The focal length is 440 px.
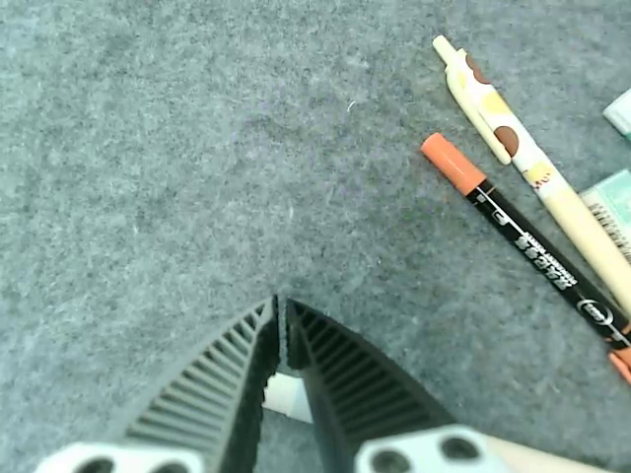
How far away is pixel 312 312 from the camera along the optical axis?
0.399 ft

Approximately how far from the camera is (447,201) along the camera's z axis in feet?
0.56

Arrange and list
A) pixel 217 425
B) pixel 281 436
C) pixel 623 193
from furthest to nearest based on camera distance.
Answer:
1. pixel 623 193
2. pixel 281 436
3. pixel 217 425

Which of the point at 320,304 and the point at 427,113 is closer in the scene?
the point at 320,304

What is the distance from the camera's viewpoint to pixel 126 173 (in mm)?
161

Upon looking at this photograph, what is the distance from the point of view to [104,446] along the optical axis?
7.1 cm

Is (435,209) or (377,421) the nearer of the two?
(377,421)

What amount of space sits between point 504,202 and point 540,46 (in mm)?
81

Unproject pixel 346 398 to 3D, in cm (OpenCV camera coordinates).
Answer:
(0.6, 3.2, 8.8)

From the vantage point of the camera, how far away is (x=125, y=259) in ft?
0.50

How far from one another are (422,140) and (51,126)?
0.456 feet

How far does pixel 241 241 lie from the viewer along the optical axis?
0.521ft

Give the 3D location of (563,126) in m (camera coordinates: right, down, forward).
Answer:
(0.102, -0.045, 0.184)

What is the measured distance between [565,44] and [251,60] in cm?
13.7

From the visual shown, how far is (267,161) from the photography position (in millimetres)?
168

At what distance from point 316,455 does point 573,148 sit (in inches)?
6.06

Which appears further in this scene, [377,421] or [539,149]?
[539,149]

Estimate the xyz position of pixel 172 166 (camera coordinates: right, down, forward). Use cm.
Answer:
(-5.2, -2.6, 16.3)

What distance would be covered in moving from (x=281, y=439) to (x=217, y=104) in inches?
4.80

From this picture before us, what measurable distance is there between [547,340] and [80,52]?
20.4cm

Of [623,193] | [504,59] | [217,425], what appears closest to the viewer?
[217,425]

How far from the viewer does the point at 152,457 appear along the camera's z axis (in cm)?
6.9

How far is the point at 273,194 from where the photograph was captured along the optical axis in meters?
0.16
